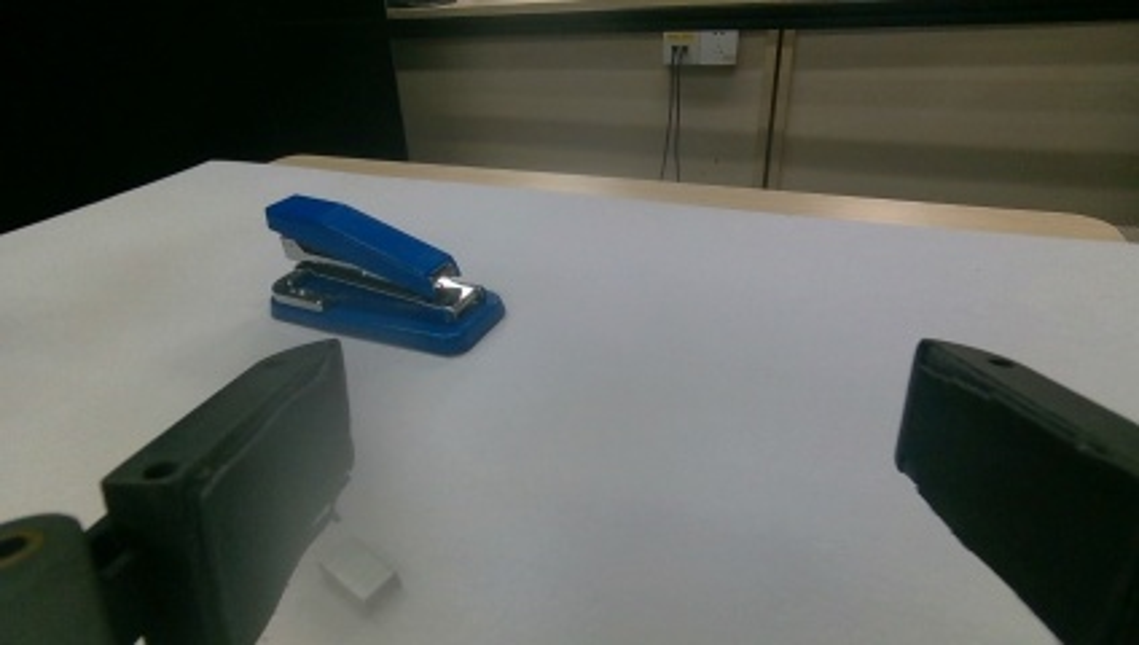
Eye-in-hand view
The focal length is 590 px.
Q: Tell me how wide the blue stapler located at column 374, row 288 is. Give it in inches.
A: approx. 2.2 inches
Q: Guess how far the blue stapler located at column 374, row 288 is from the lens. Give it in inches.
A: approx. 11.9 inches
